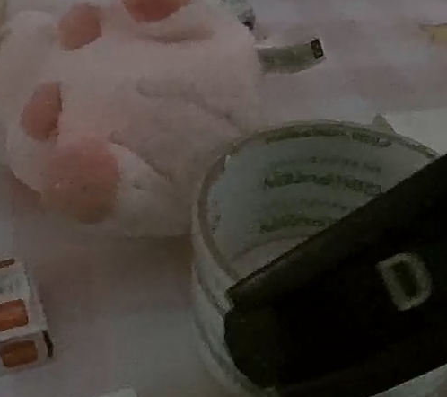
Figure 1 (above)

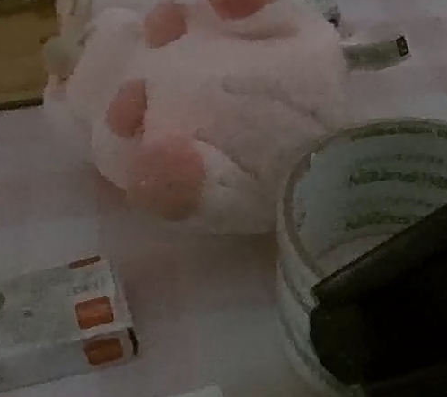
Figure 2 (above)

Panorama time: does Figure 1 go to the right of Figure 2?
Yes

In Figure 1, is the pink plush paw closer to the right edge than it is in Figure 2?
No

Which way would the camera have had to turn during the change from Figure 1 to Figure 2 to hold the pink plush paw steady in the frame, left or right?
Right

